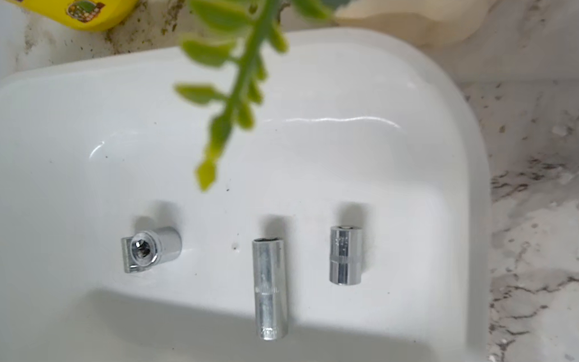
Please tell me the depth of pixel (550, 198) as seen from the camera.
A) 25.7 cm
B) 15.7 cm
B) 15.7 cm
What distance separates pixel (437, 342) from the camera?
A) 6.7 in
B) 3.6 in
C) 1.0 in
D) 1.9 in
A) 6.7 in
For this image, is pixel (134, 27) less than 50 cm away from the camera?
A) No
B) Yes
B) Yes
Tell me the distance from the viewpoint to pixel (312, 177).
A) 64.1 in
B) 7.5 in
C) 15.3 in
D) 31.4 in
B) 7.5 in
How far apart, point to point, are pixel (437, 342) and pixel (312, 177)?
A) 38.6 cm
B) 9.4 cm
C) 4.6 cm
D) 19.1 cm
B) 9.4 cm
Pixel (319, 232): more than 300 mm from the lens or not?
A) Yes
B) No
B) No
